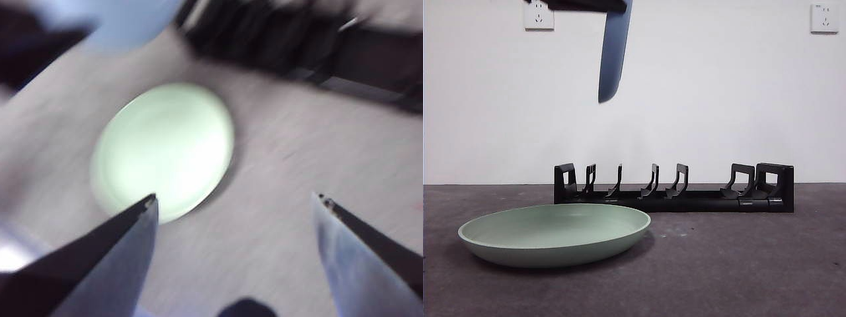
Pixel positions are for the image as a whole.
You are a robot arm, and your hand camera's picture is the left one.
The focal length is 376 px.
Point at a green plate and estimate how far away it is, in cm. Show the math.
Pixel: (165, 149)
Edge pixels: (105, 211), (219, 97)
Size in pixels = √((219 - 105)² + (211 - 97)²) = 161 px
Real size ≈ 22.6 cm
Depth = focal length × real size / size in pixels = 376 × 22.6 / 161 = 52.8 cm
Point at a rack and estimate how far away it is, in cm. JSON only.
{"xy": [344, 48], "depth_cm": 51.3}
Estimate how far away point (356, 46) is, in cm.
50.9
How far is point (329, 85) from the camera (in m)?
0.492
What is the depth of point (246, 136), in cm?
51.1
